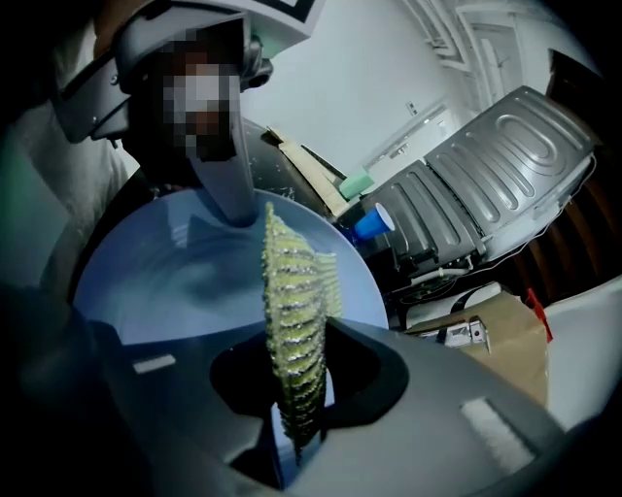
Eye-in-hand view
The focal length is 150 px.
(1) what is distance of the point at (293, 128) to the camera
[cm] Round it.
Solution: 159 centimetres.
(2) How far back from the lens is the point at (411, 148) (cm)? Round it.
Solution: 177 centimetres.
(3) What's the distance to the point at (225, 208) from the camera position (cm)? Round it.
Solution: 9 centimetres.
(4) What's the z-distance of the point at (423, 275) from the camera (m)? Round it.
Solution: 0.49 metres.
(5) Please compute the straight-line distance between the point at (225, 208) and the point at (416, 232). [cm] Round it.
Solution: 66 centimetres.
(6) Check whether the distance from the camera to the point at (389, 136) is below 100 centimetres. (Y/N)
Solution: N.
